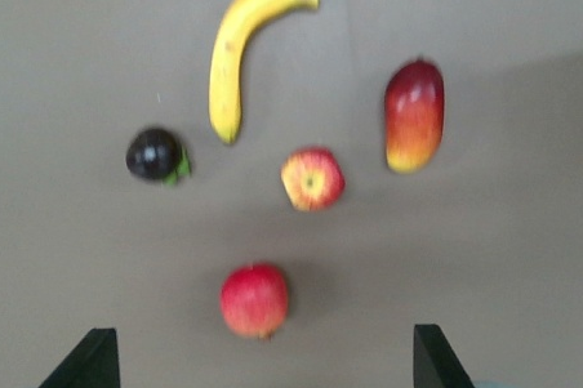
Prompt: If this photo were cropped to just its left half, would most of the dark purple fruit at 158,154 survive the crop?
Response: yes

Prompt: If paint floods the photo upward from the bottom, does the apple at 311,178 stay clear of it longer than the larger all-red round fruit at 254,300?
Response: yes

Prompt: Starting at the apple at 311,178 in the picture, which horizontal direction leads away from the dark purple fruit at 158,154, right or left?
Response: right

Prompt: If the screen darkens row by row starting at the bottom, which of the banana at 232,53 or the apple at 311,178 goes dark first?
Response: the apple

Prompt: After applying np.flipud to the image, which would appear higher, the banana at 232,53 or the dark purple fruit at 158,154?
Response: the dark purple fruit

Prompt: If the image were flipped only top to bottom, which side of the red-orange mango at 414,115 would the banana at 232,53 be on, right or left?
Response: left

